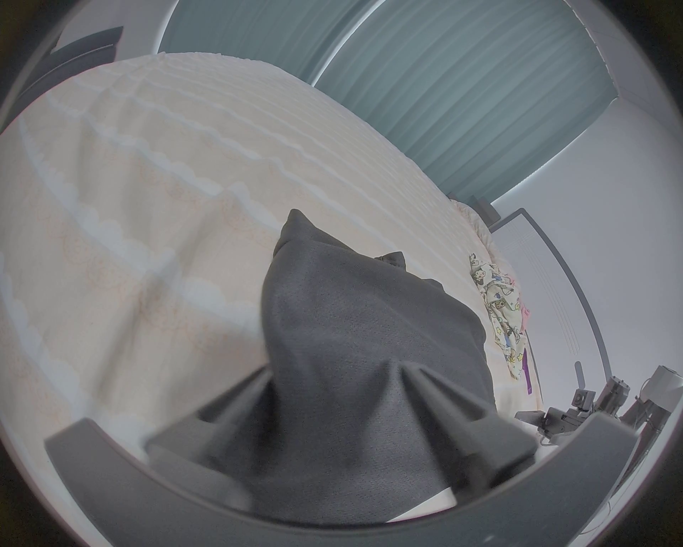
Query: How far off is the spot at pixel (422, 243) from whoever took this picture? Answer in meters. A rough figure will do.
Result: The spot at pixel (422, 243) sits about 0.32 m away.
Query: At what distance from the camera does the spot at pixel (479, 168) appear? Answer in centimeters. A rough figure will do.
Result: Roughly 122 cm.
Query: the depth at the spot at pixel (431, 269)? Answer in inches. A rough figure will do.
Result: Roughly 11 in from the viewpoint.
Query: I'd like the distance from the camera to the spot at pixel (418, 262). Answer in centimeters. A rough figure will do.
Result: 26 cm or so.
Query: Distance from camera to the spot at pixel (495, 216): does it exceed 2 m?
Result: No
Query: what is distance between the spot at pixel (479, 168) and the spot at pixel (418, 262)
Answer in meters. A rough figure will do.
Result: Estimated: 1.68 m.
